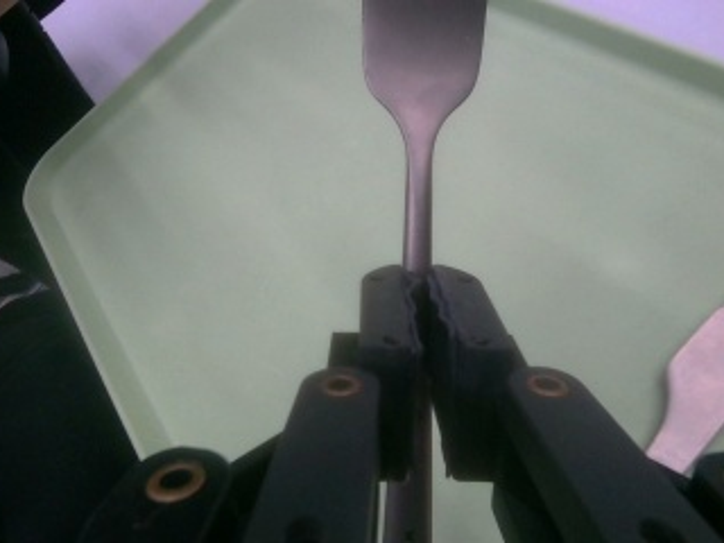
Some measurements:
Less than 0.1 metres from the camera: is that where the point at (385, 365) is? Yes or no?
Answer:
yes
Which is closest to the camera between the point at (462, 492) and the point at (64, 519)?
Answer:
point at (462, 492)
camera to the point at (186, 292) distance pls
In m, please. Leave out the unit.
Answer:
0.246
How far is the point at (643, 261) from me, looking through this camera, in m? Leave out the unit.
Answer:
0.171
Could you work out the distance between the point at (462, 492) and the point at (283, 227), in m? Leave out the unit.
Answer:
0.141
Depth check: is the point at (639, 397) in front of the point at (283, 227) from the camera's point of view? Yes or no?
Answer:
yes
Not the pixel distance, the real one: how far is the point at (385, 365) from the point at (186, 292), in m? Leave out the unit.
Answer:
0.201
